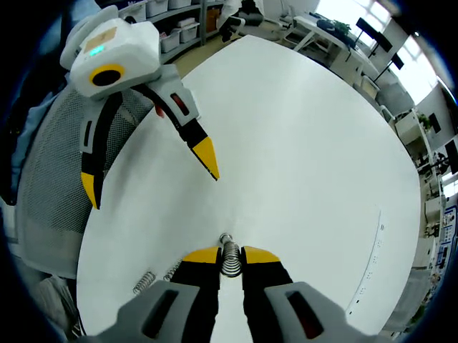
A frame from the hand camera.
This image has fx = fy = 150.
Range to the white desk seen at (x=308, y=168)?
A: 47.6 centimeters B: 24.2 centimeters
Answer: B
